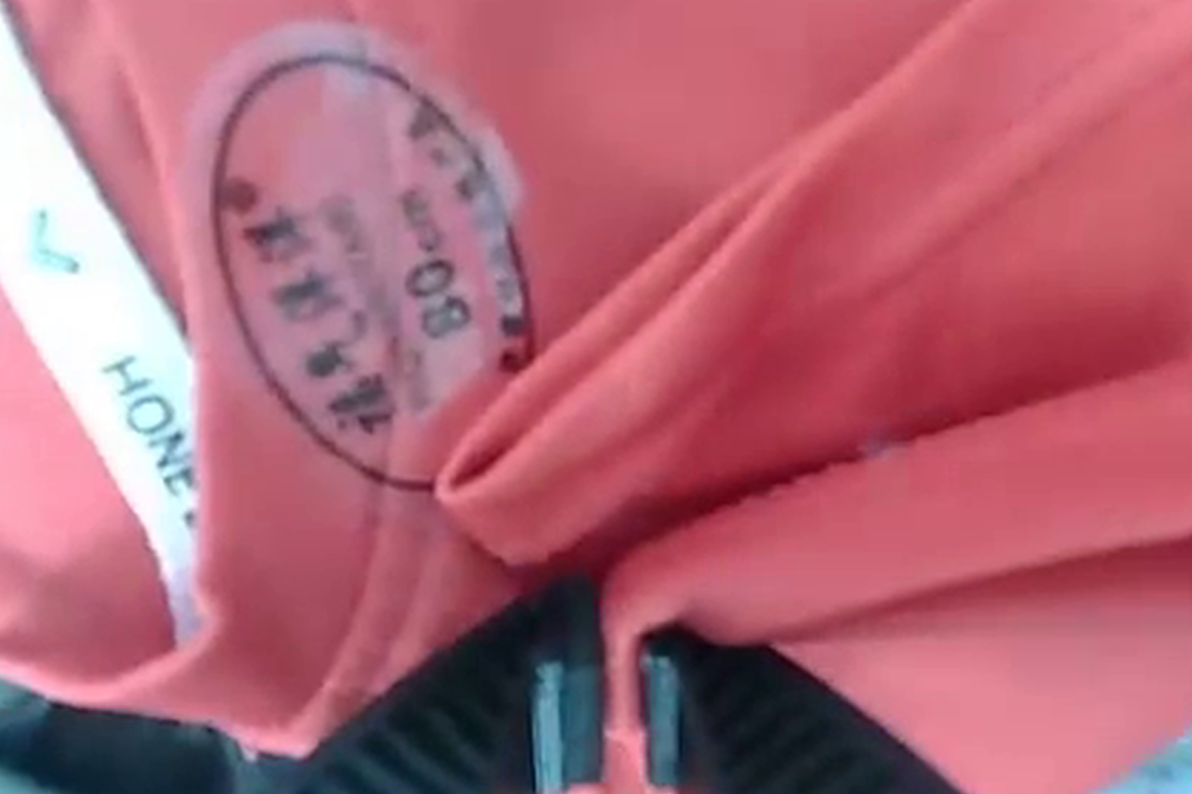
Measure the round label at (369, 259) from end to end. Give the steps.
Actual size: about 2.8 cm
Edges: (217, 135), (508, 372)
Apparent size = sqrt((508 - 217)^2 + (372 - 135)^2) = 375 px
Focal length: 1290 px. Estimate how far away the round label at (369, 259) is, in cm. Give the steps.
Depth = focal length * actual size / apparent size = 1290 * 2.8 / 375 = 9.6 cm
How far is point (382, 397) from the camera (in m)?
0.10
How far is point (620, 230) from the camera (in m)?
0.11
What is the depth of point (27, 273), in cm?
9.4
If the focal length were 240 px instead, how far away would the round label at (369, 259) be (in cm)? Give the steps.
Depth = focal length * actual size / apparent size = 240 * 2.8 / 375 = 1.8 cm
